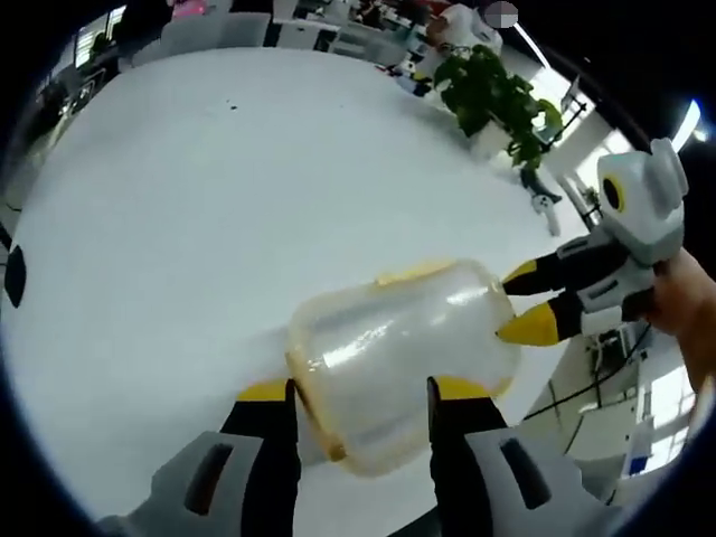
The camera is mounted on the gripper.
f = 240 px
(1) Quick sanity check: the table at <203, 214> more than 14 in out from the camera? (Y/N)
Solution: N
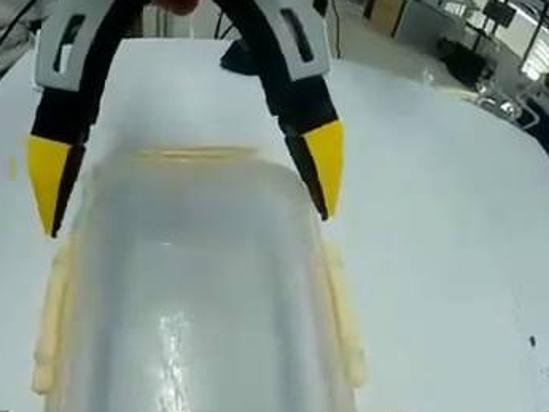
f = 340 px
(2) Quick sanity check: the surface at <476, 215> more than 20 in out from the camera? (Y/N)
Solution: N
